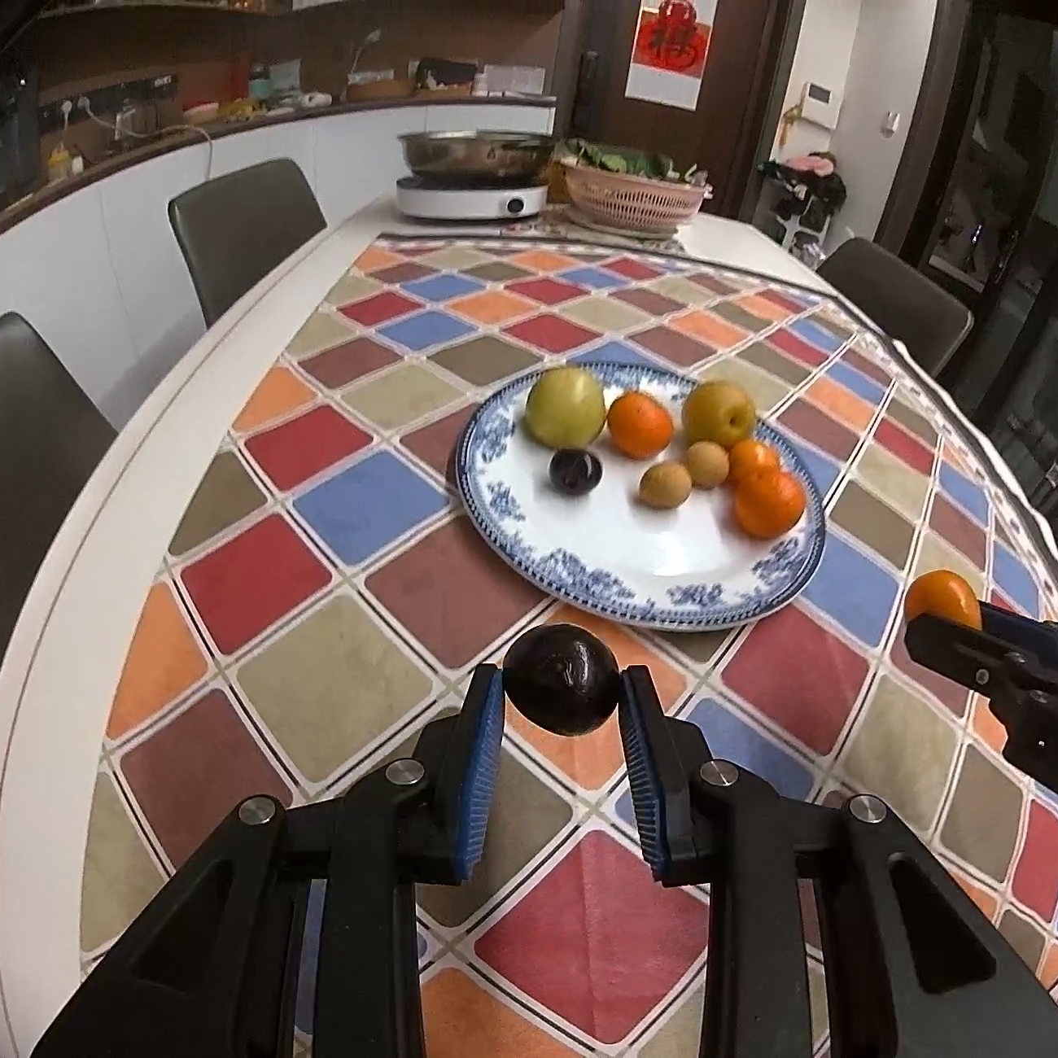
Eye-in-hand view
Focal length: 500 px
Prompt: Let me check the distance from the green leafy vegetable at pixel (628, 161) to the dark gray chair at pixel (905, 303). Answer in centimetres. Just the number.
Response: 54.8

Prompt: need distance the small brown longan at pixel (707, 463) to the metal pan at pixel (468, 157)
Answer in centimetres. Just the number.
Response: 62.8

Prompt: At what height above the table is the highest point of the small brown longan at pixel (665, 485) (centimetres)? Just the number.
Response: 2.5

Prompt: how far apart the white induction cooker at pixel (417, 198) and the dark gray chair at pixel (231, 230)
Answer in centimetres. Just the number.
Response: 31.3

